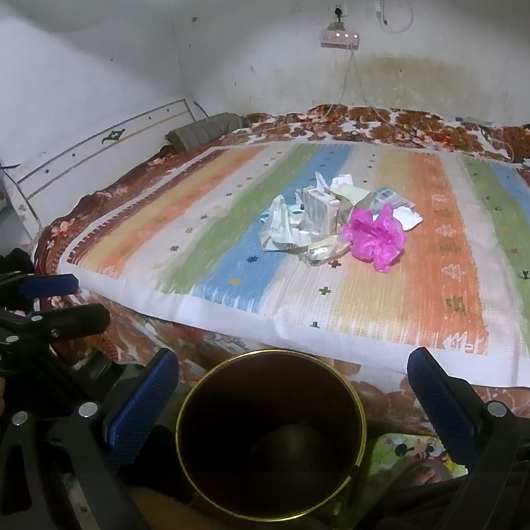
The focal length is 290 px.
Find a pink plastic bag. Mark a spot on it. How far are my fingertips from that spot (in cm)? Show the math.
Where the fingertips would meet: pixel (294, 351), depth ≈ 12.9 cm
Pink plastic bag: pixel (378, 239), depth ≈ 41.6 cm
Forward = object depth − fingertip depth = 41.6 − 12.9 = 28.7 cm
Right of the fingertips ≈ 13.0 cm
Down from the fingertips ≈ -8.7 cm
Straight-line distance = √(forward² + right² + down²) = √(28.7² + 13.0² + (-8.7)²) = 32.7 cm
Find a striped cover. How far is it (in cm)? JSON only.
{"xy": [502, 283], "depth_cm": 36.3}
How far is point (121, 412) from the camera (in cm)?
6.6
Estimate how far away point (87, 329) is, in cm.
13.1
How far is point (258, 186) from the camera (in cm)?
74.0
